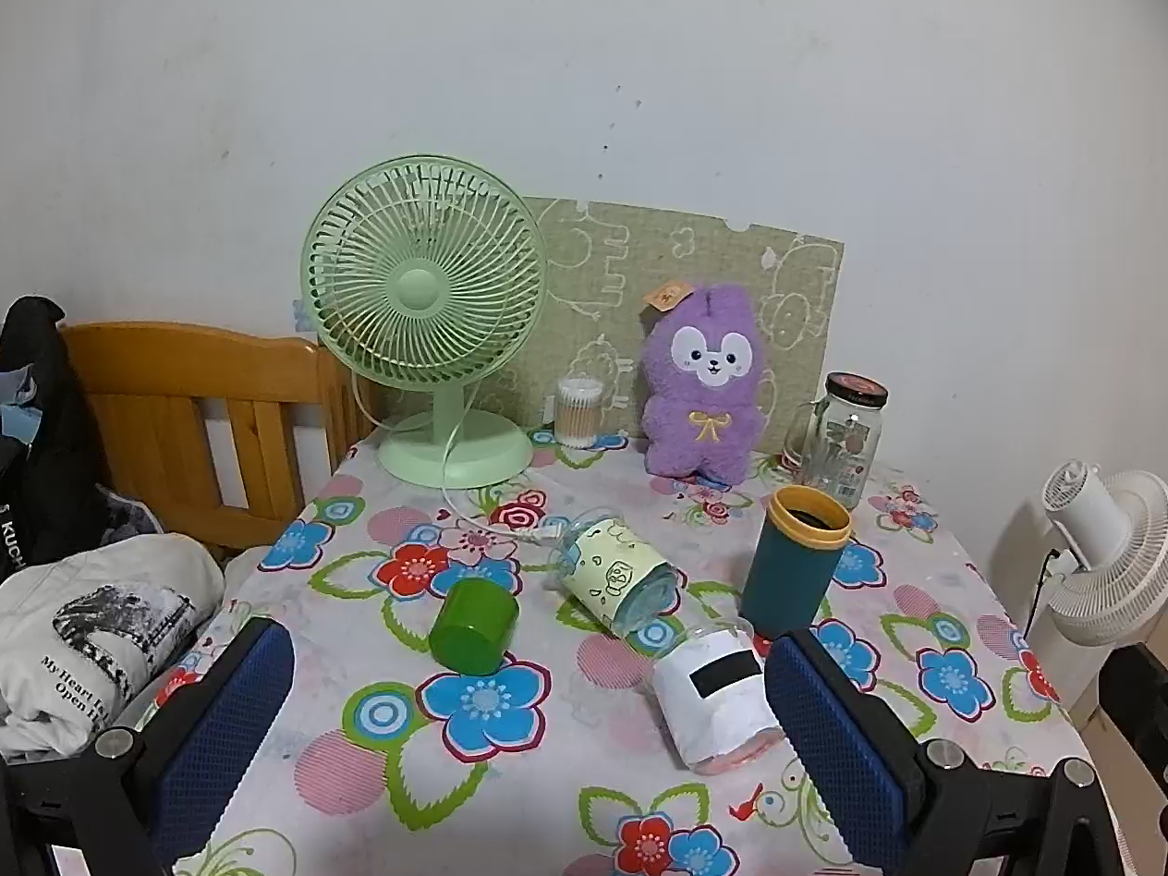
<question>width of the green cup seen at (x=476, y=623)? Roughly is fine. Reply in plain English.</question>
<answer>Edge to edge, the green cup seen at (x=476, y=623) spans 2 inches.</answer>
